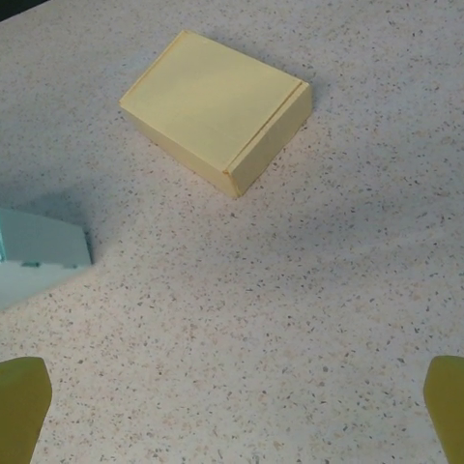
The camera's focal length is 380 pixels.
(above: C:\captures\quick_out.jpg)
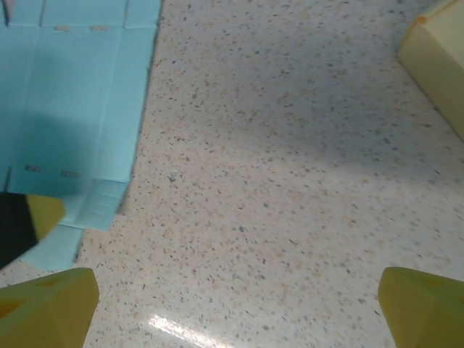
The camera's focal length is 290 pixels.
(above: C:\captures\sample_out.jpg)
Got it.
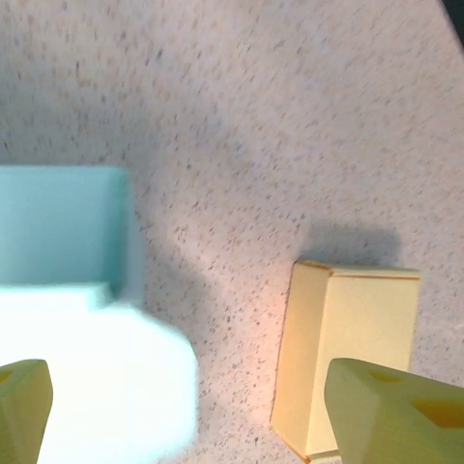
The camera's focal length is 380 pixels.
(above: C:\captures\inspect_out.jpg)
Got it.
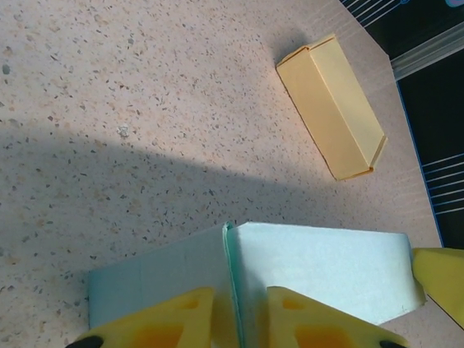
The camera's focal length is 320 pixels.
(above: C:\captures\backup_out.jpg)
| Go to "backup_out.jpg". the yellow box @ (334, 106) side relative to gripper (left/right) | Right |
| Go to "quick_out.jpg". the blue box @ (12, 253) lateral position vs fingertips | Left 15 cm |
